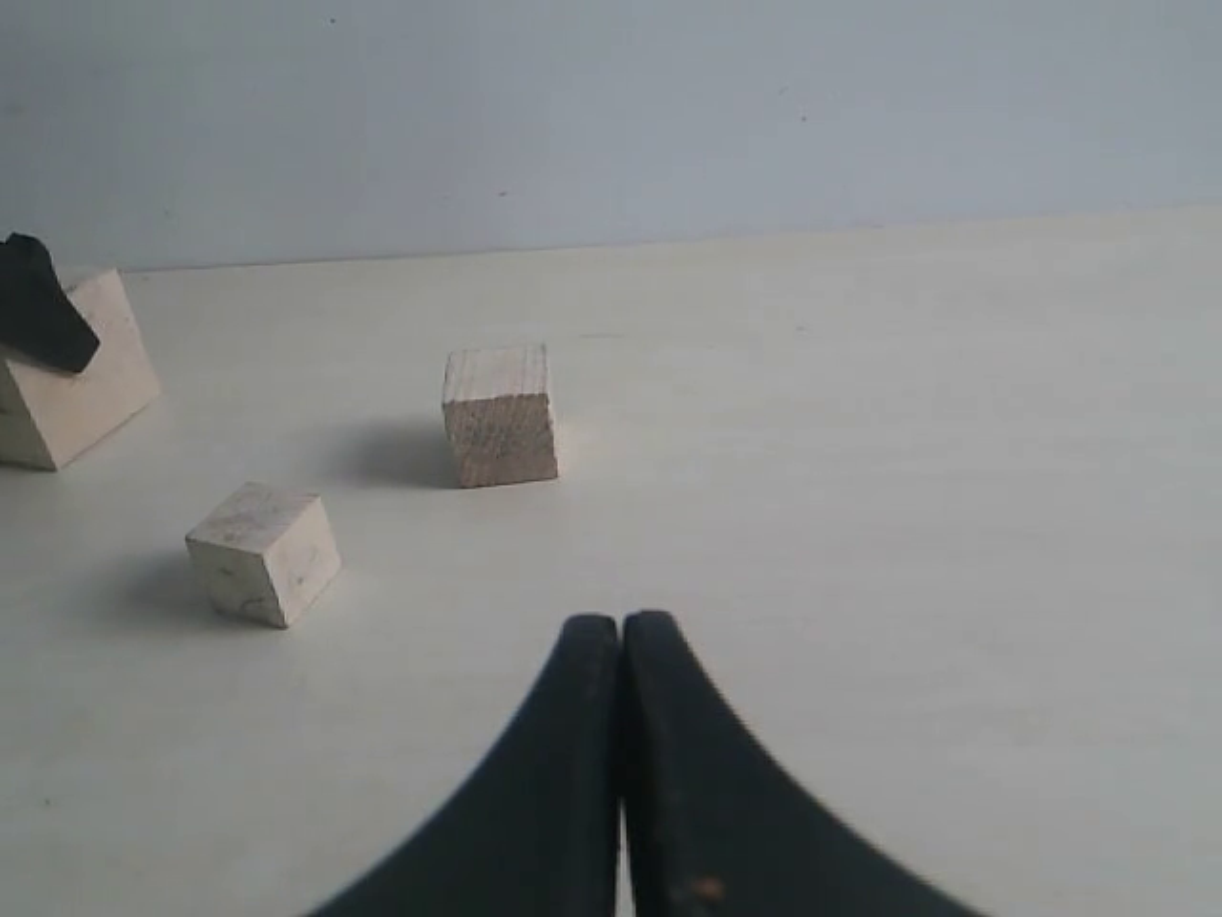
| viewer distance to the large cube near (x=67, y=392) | 49.8 cm |
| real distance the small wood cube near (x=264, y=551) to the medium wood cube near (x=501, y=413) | 12.0 cm |
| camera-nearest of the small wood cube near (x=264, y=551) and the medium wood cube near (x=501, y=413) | the small wood cube |
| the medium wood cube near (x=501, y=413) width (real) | 5.1 cm |
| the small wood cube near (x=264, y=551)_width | 6.1 cm |
